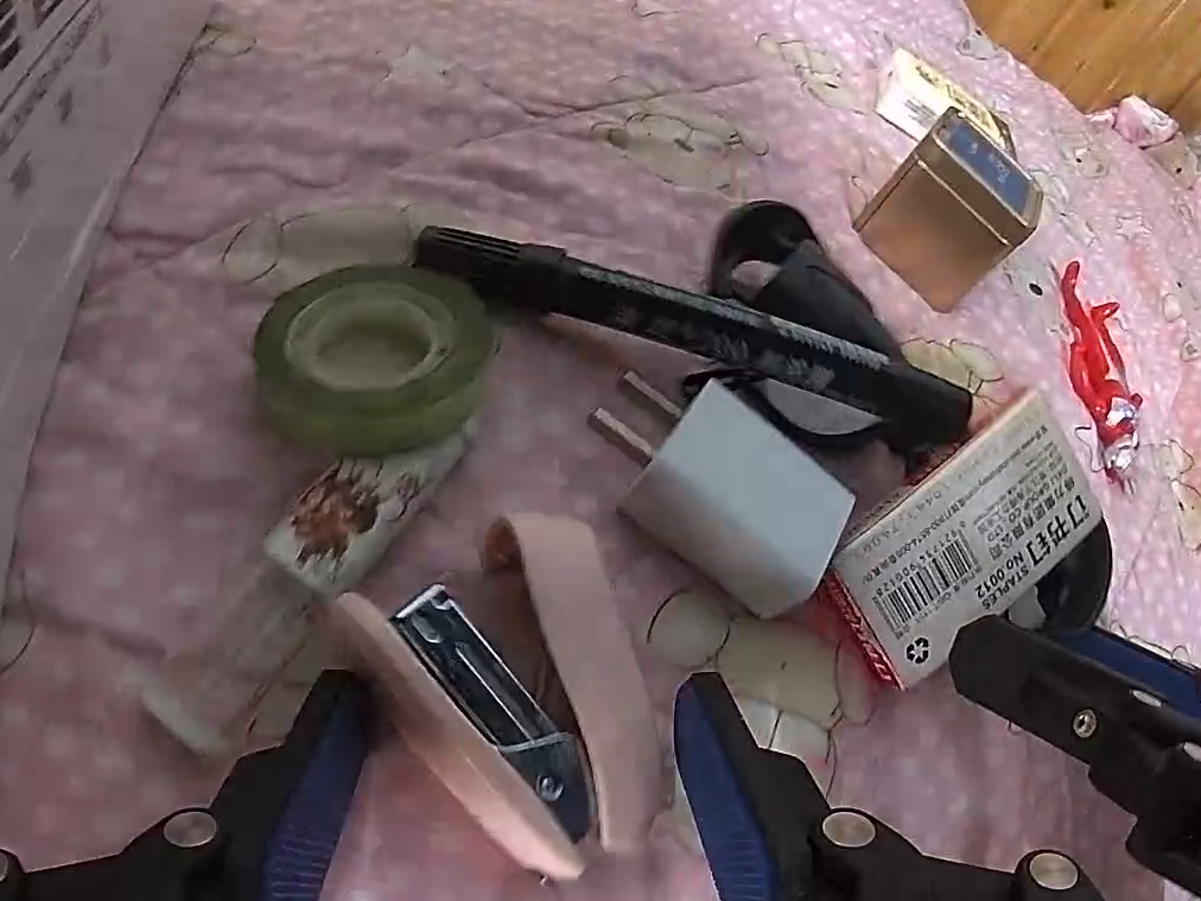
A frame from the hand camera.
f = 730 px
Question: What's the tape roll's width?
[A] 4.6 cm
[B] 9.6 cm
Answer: [A] 4.6 cm

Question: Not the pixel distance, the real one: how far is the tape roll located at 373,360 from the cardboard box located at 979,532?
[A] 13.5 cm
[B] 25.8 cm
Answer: [A] 13.5 cm

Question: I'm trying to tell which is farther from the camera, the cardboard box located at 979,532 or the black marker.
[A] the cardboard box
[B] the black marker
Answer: [B] the black marker

